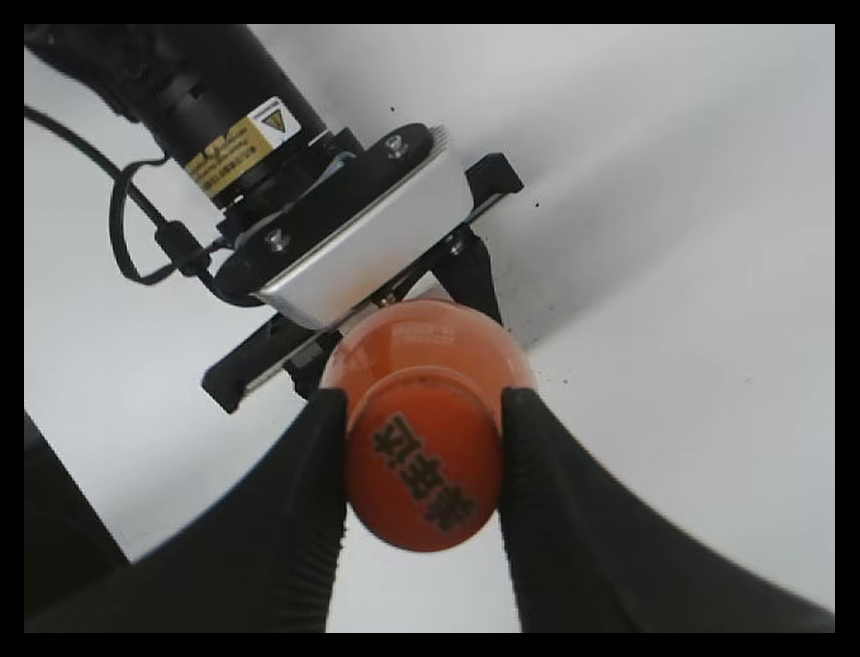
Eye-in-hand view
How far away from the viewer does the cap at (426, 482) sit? about 4.1 inches
